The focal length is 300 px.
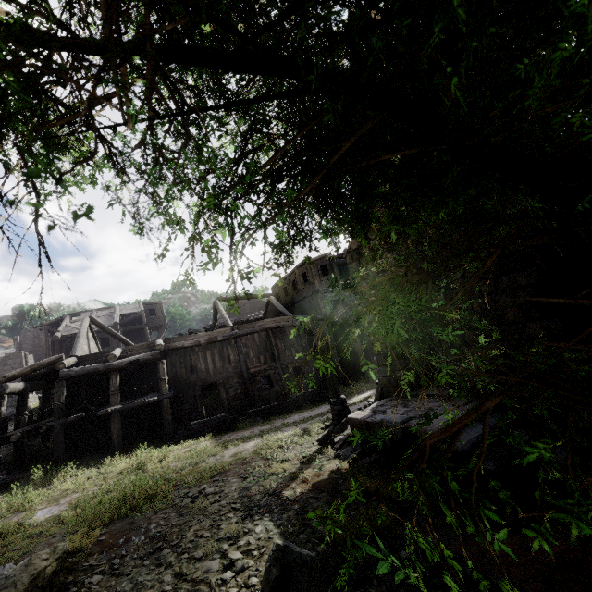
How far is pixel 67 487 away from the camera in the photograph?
1002cm

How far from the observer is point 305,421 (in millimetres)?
13766

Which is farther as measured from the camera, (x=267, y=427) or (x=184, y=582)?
(x=267, y=427)

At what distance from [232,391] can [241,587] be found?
15.0 meters

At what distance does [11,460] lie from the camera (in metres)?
15.9

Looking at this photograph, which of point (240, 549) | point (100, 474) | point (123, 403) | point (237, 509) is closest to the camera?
point (240, 549)

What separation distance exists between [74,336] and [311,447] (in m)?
27.8

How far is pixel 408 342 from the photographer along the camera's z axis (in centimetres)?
1081

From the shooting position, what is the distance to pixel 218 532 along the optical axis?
6.18 m

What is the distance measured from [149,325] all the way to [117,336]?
35.3ft

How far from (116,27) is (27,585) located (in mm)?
7160

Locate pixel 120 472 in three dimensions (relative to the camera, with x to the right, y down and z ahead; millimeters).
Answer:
(-6523, 6558, 11016)

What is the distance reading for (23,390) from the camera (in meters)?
15.4

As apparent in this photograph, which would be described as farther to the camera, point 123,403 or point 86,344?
point 86,344

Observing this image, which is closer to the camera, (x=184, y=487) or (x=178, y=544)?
(x=178, y=544)

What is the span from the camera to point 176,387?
18.0m

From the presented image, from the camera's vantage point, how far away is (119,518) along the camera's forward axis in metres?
7.53

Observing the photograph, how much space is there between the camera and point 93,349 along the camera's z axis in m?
22.1

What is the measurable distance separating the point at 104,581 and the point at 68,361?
13.1 metres

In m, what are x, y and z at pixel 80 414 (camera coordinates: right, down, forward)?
(-9.89, 5.47, 13.61)

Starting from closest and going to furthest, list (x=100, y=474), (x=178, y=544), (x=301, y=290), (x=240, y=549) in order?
(x=240, y=549) < (x=178, y=544) < (x=100, y=474) < (x=301, y=290)

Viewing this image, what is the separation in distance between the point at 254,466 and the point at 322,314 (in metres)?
15.5

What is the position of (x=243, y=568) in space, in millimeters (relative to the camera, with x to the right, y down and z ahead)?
(-877, 4569, 4965)
